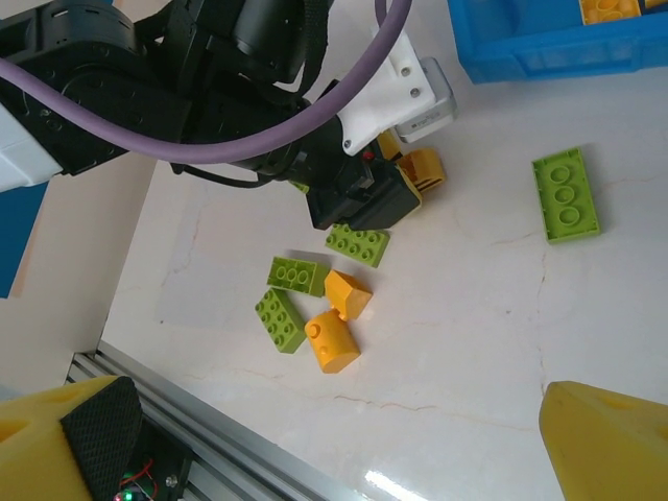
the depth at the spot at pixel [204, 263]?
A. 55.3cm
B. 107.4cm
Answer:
A.
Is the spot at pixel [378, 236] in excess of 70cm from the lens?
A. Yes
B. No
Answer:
B.
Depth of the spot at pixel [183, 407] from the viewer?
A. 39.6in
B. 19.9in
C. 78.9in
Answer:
B.
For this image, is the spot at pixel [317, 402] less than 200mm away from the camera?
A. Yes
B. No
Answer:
B.
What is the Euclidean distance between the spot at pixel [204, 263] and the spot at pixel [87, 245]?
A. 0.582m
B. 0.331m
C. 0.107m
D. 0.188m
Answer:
B.
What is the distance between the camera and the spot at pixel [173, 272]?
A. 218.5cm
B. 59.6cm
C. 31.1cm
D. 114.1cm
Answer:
B.
